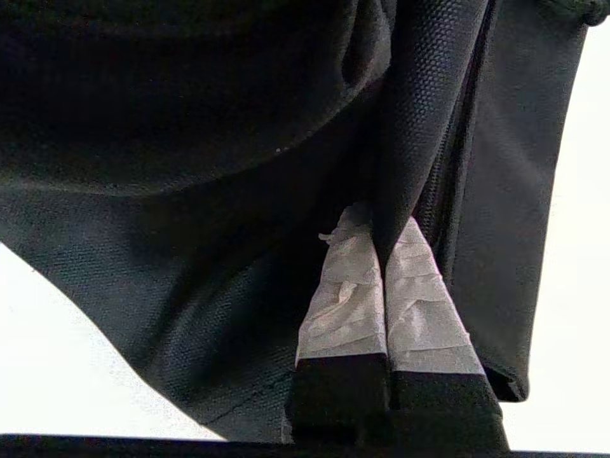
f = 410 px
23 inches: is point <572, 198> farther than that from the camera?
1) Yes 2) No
2
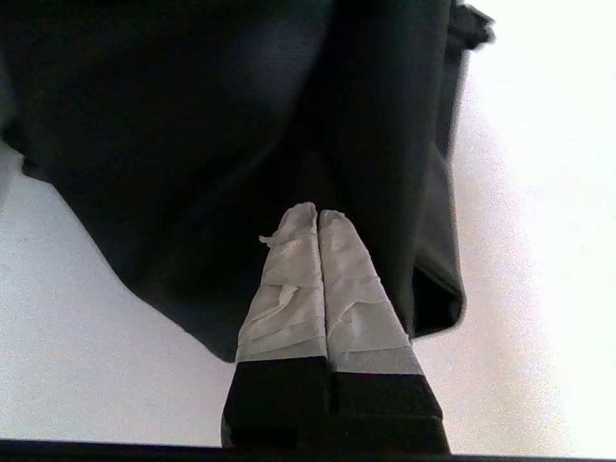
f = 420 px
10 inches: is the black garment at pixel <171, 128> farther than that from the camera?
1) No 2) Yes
1
